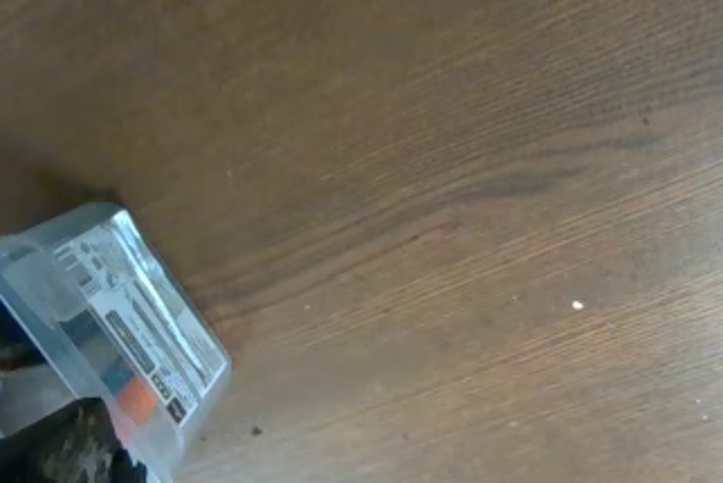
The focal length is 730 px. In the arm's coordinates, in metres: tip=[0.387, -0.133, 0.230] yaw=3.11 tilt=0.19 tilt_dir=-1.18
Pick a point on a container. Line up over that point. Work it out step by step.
Container: at (72, 275)
Where the gripper would land: (513, 119)
Error right in the picture ≈ -0.171 m
Error up in the picture ≈ -0.054 m
Picture right, in the arm's axes = (cos(yaw), sin(yaw)) = (cos(3.11), sin(3.11)) = (-1.000, 0.032)
Picture up, in the arm's axes = (-sin(yaw), cos(yaw)) = (-0.032, -1.000)
Move = error right · picture right + error up · picture up = -0.171 · (-1.000, 0.032) + (-0.054) · (-0.032, -1.000) = (0.173, 0.049) m
Goal = tip + move = (0.387, -0.133) + (0.173, 0.049) = (0.560, -0.084) m
Length of the move = √(0.173² + 0.049²) = 0.180 m
Lined up before the move (within 0.02 m)? 0.180 ≥ 0.02, so no
